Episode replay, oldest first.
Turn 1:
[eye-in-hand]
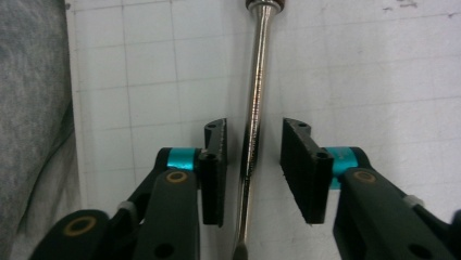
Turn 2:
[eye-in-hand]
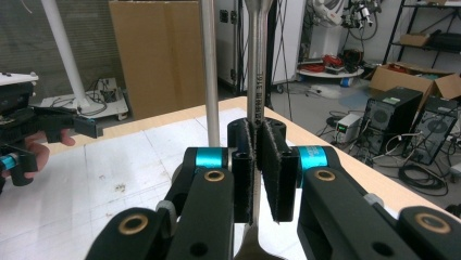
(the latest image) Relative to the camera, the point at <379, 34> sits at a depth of 280.4 centimetres.
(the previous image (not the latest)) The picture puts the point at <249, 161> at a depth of 9.9 centimetres.
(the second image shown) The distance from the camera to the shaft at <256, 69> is 10.2 centimetres.
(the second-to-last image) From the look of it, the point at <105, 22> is 11.2 centimetres from the camera.
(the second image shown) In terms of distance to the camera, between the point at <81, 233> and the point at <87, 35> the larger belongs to the point at <87, 35>.
